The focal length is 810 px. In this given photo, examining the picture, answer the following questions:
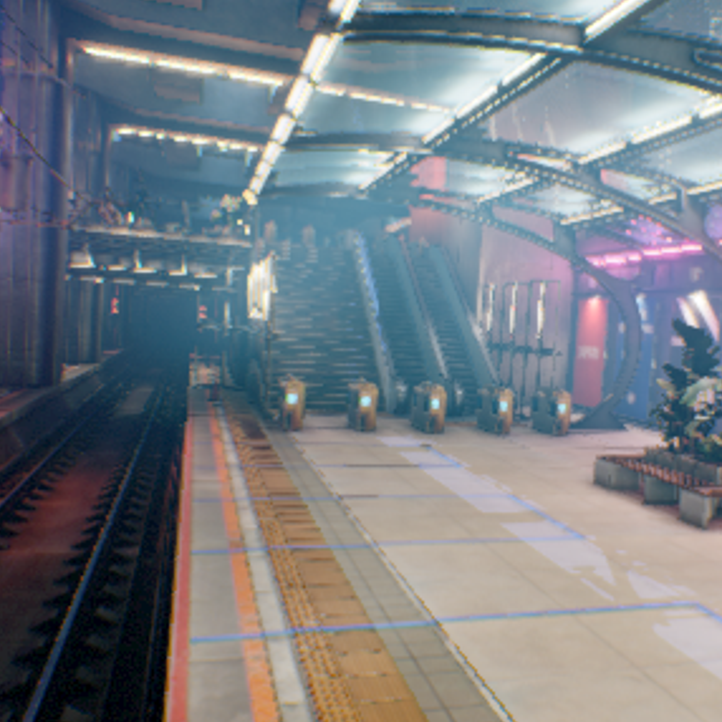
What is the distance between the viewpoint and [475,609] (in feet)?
28.4

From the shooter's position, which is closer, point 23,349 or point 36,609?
point 36,609

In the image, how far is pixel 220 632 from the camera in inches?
319

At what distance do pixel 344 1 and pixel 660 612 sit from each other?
759 centimetres

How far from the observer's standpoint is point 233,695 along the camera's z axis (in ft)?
22.2

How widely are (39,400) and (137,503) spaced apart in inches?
436

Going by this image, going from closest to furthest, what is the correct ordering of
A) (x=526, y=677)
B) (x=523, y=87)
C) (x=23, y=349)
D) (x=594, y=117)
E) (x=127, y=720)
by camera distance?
(x=526, y=677) < (x=127, y=720) < (x=523, y=87) < (x=23, y=349) < (x=594, y=117)

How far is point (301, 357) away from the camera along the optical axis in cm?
2974

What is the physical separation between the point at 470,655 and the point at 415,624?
3.14 ft

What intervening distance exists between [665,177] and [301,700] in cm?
1552

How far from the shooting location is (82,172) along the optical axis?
44256mm

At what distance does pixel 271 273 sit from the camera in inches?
983

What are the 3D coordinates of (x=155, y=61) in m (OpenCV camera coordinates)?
(-7.48, -11.36, 32.80)

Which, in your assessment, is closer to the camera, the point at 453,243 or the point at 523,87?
the point at 523,87

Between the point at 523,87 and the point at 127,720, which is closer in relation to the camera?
the point at 127,720

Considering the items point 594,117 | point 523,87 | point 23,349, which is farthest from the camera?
point 594,117

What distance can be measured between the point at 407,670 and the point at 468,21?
7.46 meters

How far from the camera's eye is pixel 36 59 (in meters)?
30.2

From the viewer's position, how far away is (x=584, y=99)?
33.1 meters

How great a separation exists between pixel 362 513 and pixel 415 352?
62.5ft

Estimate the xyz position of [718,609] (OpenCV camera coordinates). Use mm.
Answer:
(4131, 2876, 8706)

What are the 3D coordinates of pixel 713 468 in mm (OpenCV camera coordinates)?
(6246, 1903, 13400)

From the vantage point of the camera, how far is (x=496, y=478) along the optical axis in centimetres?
1646
